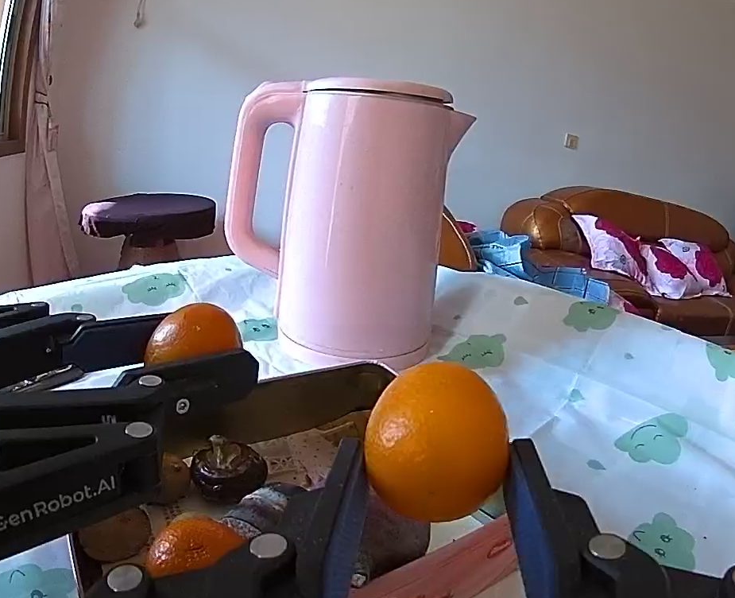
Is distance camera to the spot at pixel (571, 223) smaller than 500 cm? yep
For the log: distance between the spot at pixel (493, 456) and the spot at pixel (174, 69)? Around 252.7 cm, point to point.
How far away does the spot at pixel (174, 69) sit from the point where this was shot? Somewhere near 210.2 cm.
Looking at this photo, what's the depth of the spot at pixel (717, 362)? The depth is 33.1 cm.
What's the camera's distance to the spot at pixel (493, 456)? 10.3 cm from the camera.
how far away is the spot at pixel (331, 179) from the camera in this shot 36.4 cm from the camera.
